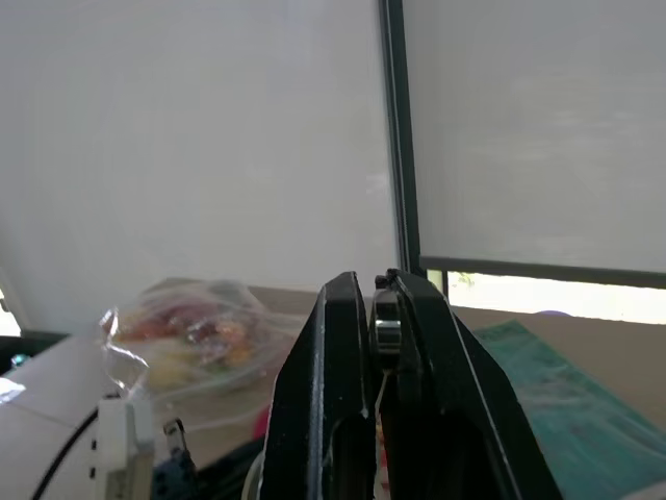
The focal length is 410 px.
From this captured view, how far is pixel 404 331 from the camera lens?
73mm

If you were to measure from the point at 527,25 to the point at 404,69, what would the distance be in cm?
21.4

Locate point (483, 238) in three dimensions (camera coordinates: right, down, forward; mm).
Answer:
(302, -21, 784)

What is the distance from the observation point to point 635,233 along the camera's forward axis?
642 millimetres

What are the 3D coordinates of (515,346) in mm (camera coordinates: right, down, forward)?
(232, 119, 496)

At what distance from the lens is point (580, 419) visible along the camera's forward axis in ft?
1.26

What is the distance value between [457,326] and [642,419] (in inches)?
17.11

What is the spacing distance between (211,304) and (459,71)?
1.900ft

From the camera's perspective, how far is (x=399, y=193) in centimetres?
83.6

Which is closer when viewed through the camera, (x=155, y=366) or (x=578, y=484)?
(x=578, y=484)

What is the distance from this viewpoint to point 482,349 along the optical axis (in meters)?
0.07

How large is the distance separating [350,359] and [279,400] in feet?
0.04

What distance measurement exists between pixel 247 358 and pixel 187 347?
0.08m

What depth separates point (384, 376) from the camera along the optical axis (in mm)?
68

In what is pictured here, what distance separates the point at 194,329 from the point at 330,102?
52.5cm

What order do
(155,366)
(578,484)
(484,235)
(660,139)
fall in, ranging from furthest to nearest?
(484,235)
(660,139)
(155,366)
(578,484)

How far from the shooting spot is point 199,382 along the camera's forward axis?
43.1 centimetres

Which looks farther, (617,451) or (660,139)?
(660,139)

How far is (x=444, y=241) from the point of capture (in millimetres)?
823

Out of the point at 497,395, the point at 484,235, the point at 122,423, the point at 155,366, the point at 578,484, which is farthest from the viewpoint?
the point at 484,235

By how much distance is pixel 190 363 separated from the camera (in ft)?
1.50

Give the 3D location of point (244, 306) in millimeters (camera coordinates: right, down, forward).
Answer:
(-115, 81, 573)

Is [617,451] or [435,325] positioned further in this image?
[617,451]
